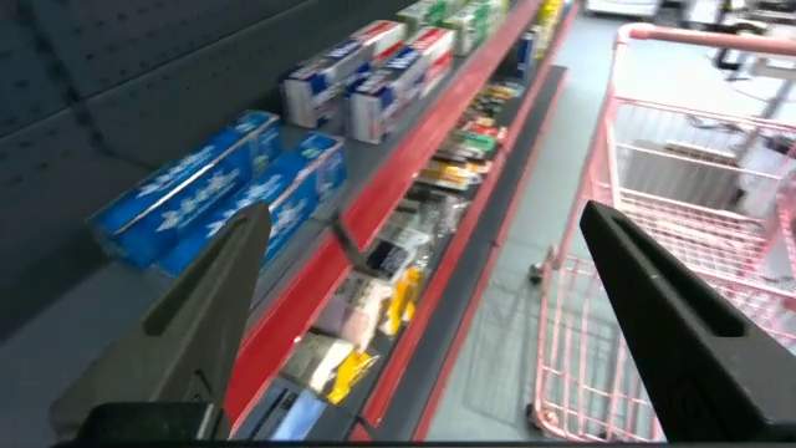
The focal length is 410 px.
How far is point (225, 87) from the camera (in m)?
0.59
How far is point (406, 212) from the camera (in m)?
0.92
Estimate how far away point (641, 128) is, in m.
2.21
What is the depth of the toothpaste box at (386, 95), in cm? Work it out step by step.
True size ≈ 5.8 cm
Opposite edges: (364, 78), (404, 109)
Size in the image = √((404 - 364)² + (109 - 78)²) = 51 px
Distance = focal length · true size / size in the image = 410 · 5.8 / 51 = 46.6 cm
